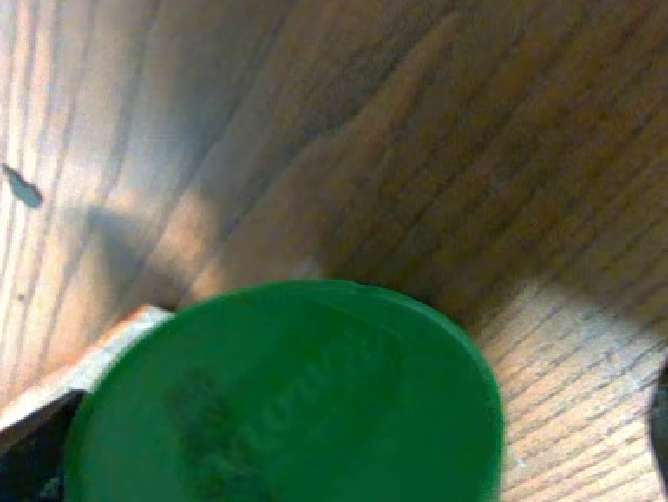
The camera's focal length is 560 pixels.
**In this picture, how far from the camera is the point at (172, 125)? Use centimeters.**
12.5

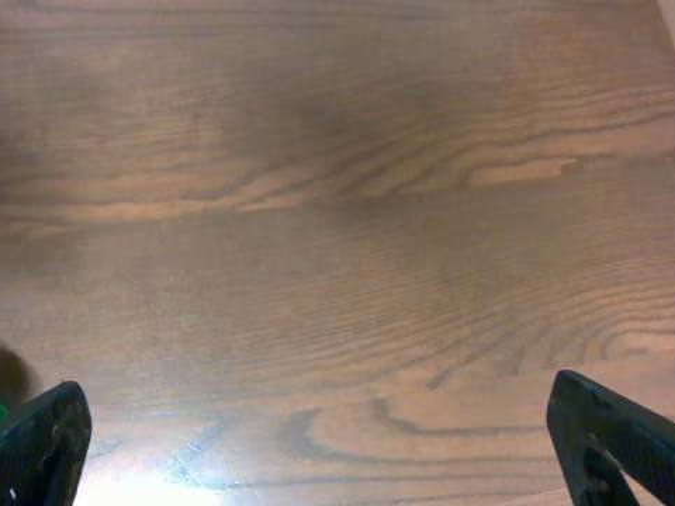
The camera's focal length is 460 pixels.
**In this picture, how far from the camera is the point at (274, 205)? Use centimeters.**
41.3

